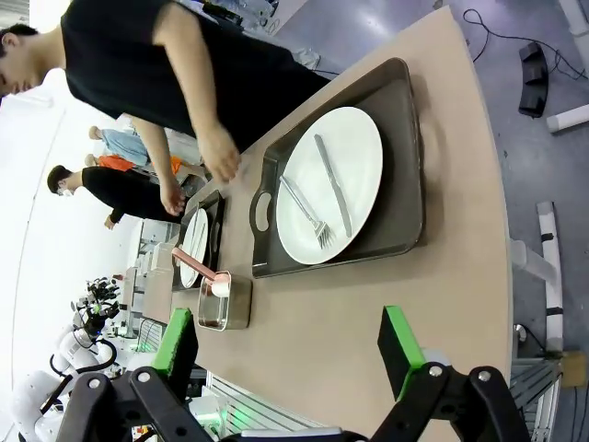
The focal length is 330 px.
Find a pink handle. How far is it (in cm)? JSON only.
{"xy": [177, 252], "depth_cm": 68.3}
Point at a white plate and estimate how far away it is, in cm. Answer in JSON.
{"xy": [351, 133], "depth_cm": 50.0}
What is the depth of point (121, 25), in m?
0.55
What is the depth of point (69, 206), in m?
4.44
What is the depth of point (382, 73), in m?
0.46
